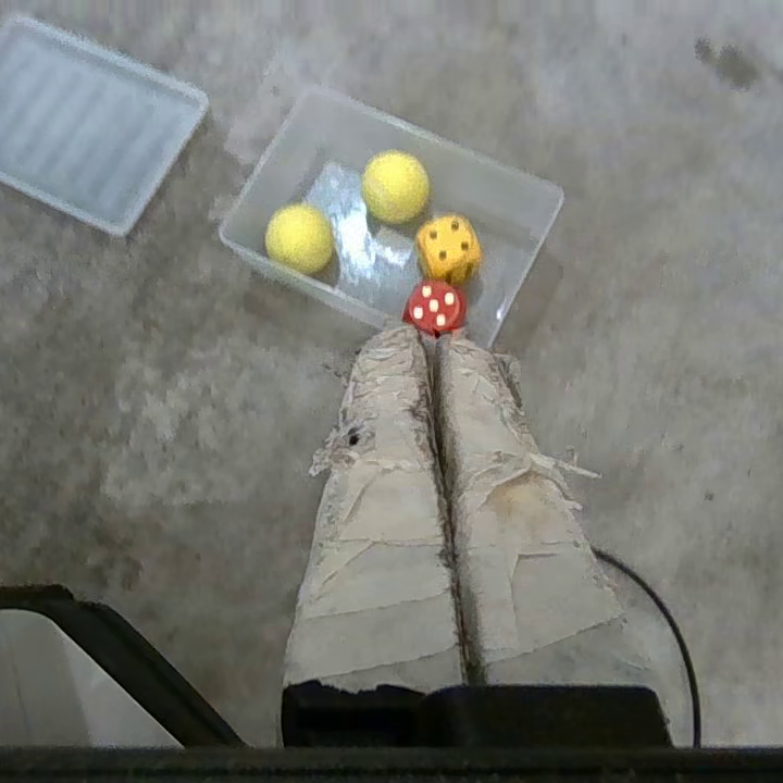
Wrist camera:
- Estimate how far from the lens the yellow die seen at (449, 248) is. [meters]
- 0.63 m
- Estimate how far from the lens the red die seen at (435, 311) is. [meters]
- 0.62 m
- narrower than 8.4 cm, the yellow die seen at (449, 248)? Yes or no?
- Yes
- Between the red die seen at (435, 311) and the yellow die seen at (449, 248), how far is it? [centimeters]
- 6 cm
